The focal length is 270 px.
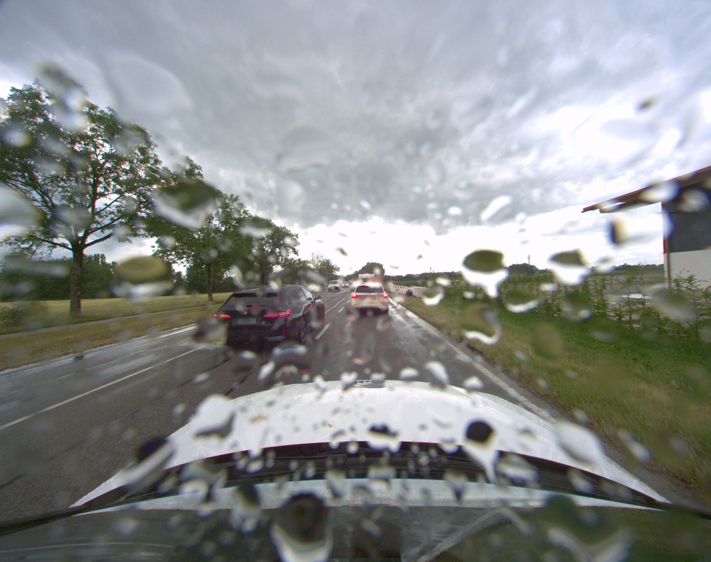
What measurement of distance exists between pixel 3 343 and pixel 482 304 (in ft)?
68.1

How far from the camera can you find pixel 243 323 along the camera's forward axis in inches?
200

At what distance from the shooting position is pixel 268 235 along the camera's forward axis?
135 feet

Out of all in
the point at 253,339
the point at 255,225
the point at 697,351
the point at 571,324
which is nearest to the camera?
the point at 253,339

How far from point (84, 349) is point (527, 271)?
16438mm

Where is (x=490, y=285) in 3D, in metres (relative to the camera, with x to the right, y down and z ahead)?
(7.72, 0.35, 15.78)

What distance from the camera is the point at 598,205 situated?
2072 cm

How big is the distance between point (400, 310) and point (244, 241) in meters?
25.8

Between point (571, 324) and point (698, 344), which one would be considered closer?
point (698, 344)

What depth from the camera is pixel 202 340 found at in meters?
5.10

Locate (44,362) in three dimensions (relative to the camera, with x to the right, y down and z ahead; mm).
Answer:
(-7489, 1930, 6306)

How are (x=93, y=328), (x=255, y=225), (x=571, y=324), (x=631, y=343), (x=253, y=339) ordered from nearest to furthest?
1. (x=253, y=339)
2. (x=631, y=343)
3. (x=571, y=324)
4. (x=93, y=328)
5. (x=255, y=225)

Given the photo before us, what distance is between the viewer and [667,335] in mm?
6515

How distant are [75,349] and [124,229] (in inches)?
509

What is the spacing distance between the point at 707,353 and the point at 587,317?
12.2 ft

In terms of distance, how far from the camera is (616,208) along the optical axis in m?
20.7

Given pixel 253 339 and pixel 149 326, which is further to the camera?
pixel 149 326

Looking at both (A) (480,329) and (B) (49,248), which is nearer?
(A) (480,329)

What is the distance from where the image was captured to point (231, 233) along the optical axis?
31.6 m

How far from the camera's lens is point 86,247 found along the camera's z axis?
16.3 meters

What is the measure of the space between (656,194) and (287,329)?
2983cm

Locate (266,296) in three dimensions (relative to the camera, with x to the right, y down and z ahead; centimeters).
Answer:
(-184, 34, 524)

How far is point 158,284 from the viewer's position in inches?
3114
